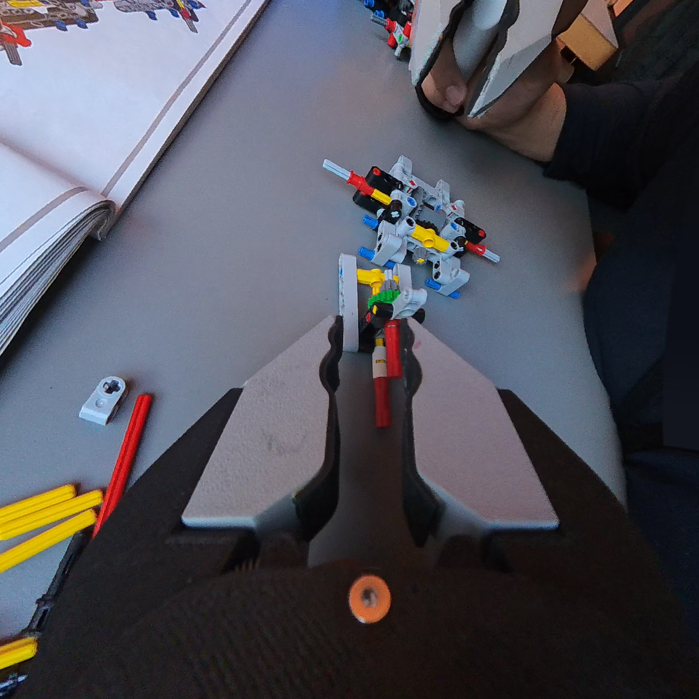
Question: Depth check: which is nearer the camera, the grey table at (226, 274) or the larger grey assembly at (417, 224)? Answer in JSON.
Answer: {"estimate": "grey table"}

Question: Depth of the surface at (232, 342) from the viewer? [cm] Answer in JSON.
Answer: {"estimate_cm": 15.5}

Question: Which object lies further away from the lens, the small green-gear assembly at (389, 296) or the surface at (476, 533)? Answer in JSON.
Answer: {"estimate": "small green-gear assembly at (389, 296)"}

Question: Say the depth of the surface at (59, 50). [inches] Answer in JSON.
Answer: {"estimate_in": 6.8}

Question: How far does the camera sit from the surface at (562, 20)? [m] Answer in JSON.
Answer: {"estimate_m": 0.183}

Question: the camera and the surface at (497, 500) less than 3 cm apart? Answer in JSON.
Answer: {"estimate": false}

